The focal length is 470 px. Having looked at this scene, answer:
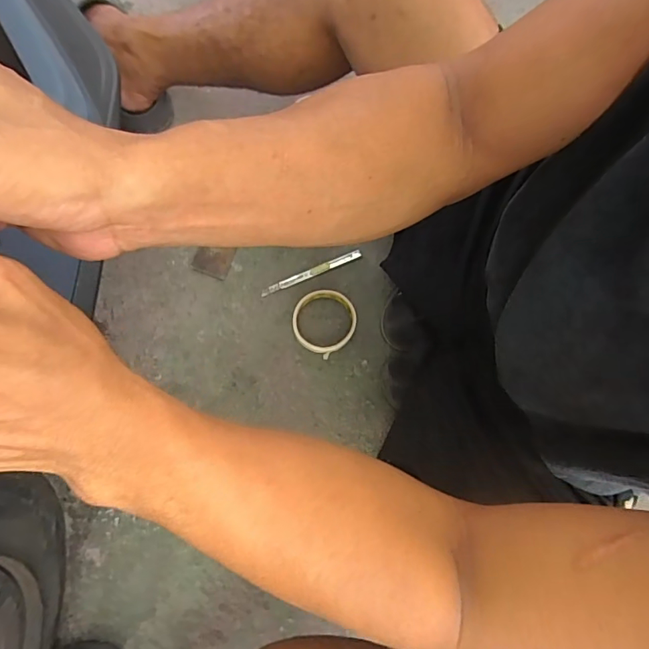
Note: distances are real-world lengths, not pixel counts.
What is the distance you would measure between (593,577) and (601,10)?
0.265 metres

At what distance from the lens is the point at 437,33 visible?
0.470 meters

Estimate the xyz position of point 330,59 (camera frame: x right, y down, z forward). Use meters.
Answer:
(0.007, -0.312, 0.552)

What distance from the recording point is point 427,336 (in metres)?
0.617

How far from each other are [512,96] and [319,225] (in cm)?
12.9

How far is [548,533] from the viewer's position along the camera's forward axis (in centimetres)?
22.8

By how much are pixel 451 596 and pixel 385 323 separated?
427 mm

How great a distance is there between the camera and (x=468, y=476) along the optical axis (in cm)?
46.5

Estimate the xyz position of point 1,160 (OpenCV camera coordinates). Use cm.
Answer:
(-11.9, -6.0, 17.3)

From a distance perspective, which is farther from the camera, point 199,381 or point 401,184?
point 199,381

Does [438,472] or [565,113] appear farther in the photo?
[438,472]

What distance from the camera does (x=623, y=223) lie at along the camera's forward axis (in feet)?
0.865

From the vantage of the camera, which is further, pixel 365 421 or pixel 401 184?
pixel 365 421

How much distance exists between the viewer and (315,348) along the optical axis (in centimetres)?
63.1

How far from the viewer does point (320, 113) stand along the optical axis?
26.4cm

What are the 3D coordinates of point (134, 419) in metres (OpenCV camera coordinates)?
(-0.082, 0.041, 0.203)

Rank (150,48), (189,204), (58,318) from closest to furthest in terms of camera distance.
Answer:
(58,318) < (189,204) < (150,48)

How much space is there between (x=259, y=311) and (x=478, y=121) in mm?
422

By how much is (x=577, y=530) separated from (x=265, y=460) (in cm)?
15.3

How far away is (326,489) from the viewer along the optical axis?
23.6cm

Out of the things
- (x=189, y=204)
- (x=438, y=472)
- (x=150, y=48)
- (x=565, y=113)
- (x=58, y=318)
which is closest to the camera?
(x=58, y=318)

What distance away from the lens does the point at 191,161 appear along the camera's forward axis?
0.216 metres

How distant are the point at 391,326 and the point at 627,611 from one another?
459mm
